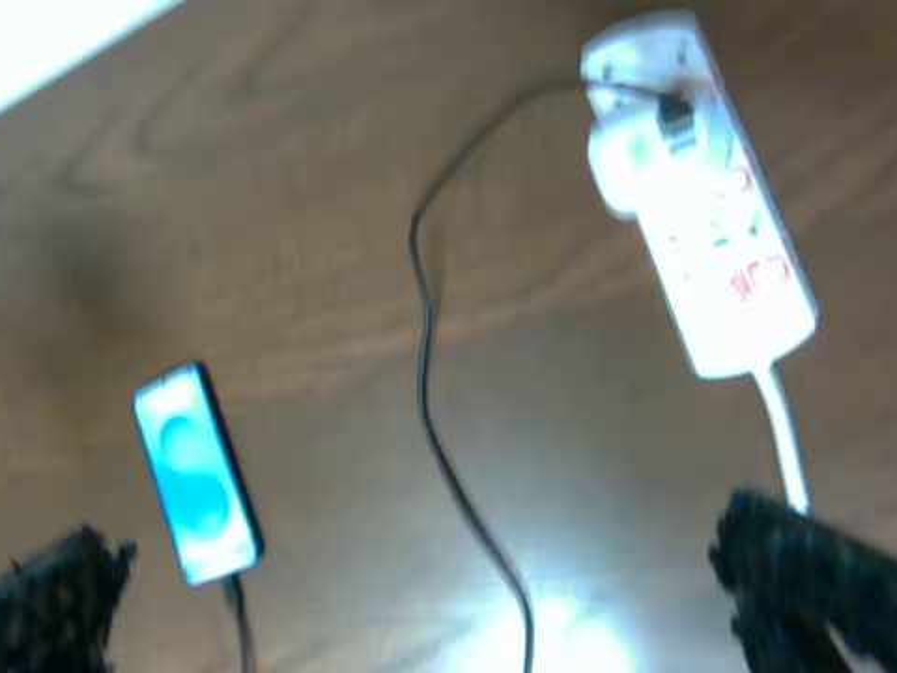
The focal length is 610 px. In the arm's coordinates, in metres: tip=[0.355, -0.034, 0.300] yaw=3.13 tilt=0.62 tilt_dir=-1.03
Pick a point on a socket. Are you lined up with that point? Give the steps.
Socket: at (711, 223)
Spot straight below the gripper: (564, 430)
Error right in the picture ≈ 0.084 m
Error up in the picture ≈ 0.118 m
Picture right, in the arm's axes = (cos(yaw), sin(yaw)) = (cos(3.13), sin(3.13)) = (-1.000, 0.012)
Picture up, in the arm's axes = (-sin(yaw), cos(yaw)) = (-0.012, -1.000)
Move = error right · picture right + error up · picture up = 0.084 · (-1.000, 0.012) + 0.118 · (-0.012, -1.000) = (-0.085, -0.117) m
Goal = tip + move = (0.355, -0.034) + (-0.085, -0.117) = (0.270, -0.151) m
Distance to move = √((-0.085)² + (-0.117)²) = 0.145 m
Lined up (within 0.02 m)? 0.145 ≥ 0.02, so no
